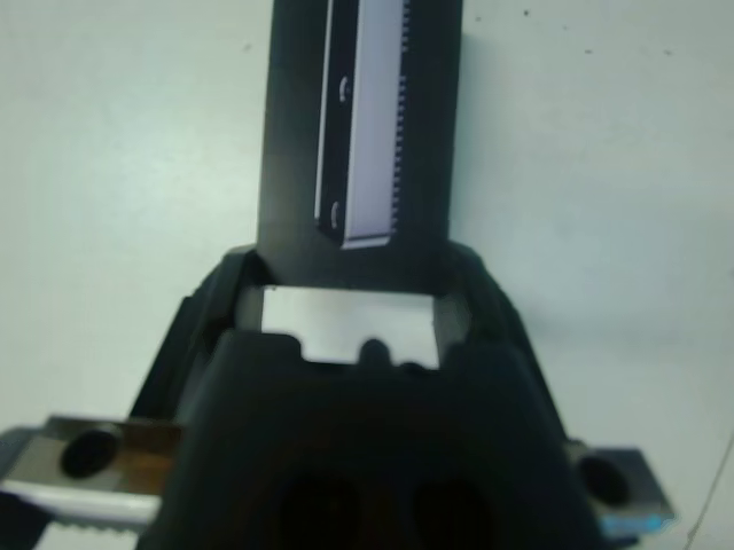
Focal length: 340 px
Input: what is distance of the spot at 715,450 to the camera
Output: ~15.0 centimetres
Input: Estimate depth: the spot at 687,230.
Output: ~14.6 centimetres
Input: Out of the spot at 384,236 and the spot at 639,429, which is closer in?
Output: the spot at 384,236
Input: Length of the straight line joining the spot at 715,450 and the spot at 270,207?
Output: ~22.7 centimetres
